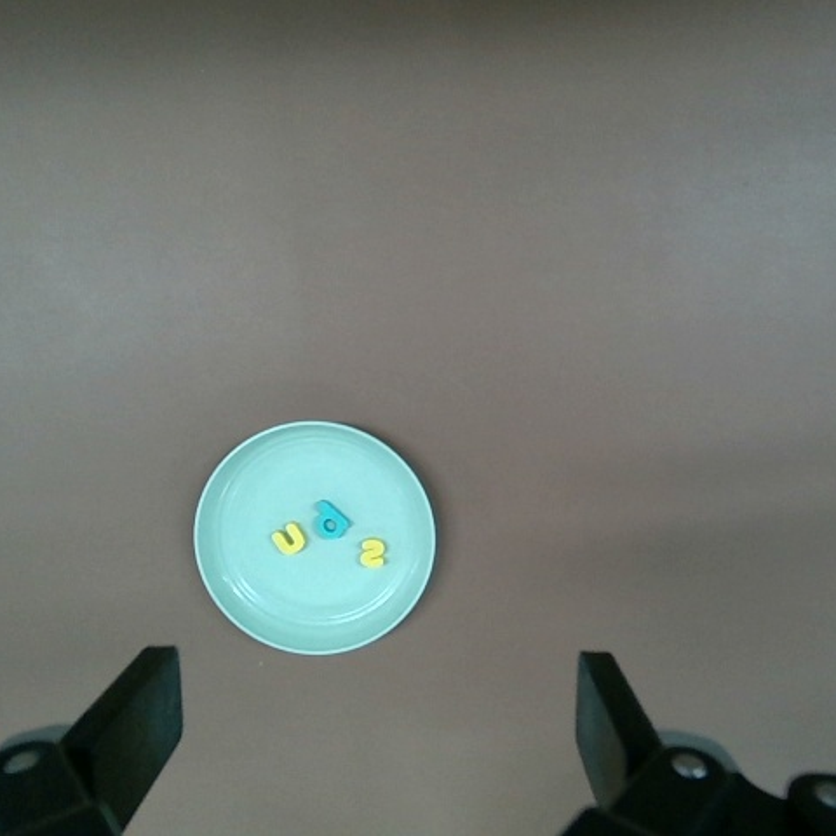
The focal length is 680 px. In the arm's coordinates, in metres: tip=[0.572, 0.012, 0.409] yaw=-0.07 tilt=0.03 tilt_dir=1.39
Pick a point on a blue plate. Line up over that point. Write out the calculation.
Blue plate: at (314, 600)
Where the gripper would land: (410, 449)
Error right in the image ≈ -0.085 m
Error up in the image ≈ -0.130 m
Image right, in the arm's axes = (cos(yaw), sin(yaw)) = (cos(-0.07), sin(-0.07)) = (0.998, -0.070)
Image up, in the arm's axes = (-sin(yaw), cos(yaw)) = (0.070, 0.998)
Move = error right · image right + error up · image up = -0.085 · (0.998, -0.070) + (-0.130) · (0.070, 0.998) = (-0.094, -0.124) m
Target = tip + move = (0.572, 0.012) + (-0.094, -0.124) = (0.478, -0.112) m
Length of the move = √((-0.094)² + (-0.124)²) = 0.156 m
Lined up to begin with (within 0.02 m)? 0.156 ≥ 0.02, so no
